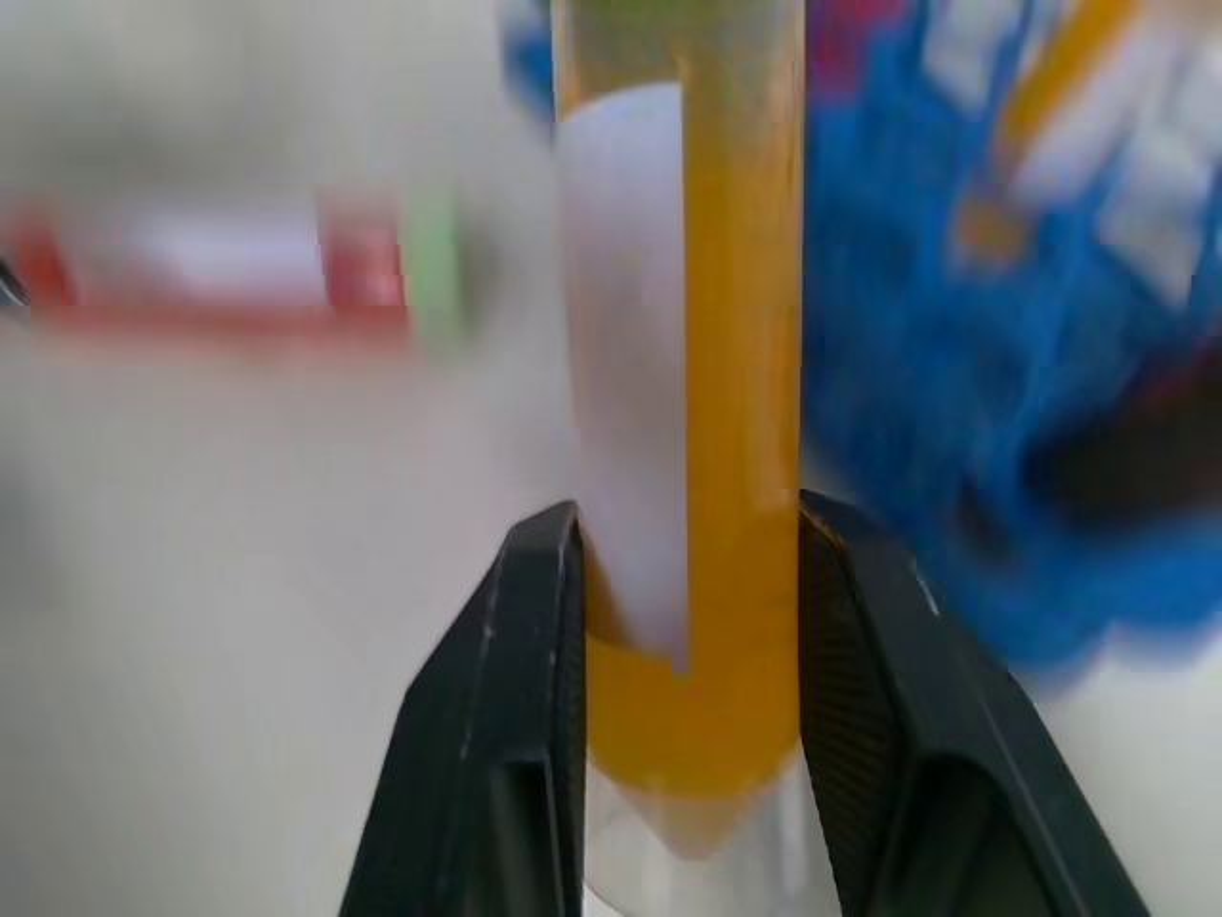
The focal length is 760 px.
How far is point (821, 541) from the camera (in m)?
0.076
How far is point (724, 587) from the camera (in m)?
0.077
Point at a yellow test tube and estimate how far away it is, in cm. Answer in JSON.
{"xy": [676, 90], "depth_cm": 6.7}
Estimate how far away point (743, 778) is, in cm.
8.5
